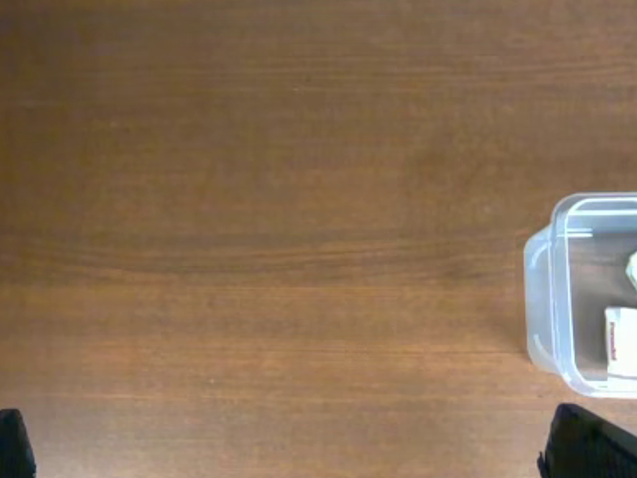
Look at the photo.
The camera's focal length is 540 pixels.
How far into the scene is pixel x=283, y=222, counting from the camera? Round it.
47 cm.
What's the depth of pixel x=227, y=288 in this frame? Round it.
46 cm.
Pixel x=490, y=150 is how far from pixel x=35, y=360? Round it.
44 cm.
